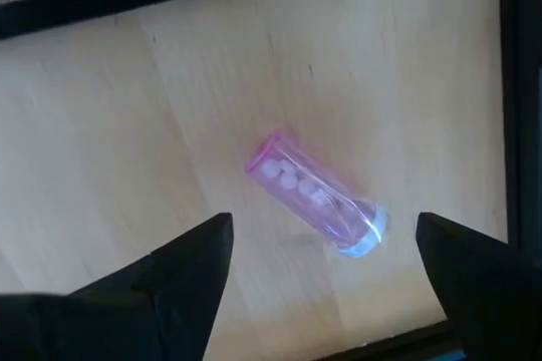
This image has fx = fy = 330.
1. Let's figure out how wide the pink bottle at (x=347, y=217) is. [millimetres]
25 mm
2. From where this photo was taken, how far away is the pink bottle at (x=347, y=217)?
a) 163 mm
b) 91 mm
a
